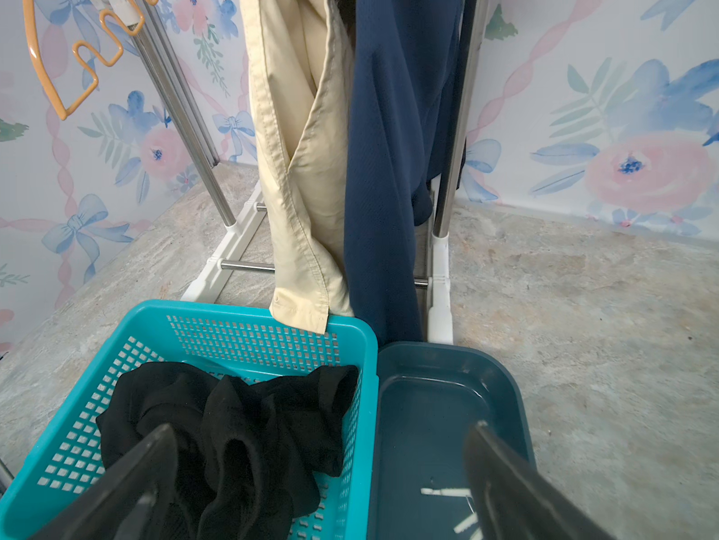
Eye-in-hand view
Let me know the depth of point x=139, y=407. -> 317 millimeters, roughly.
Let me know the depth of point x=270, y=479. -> 270 millimeters, roughly.
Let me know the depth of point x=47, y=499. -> 290 millimeters, roughly.
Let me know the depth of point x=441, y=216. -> 543 millimeters, roughly.
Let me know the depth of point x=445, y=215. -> 540 millimeters, roughly.
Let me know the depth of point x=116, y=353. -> 367 millimeters, roughly.
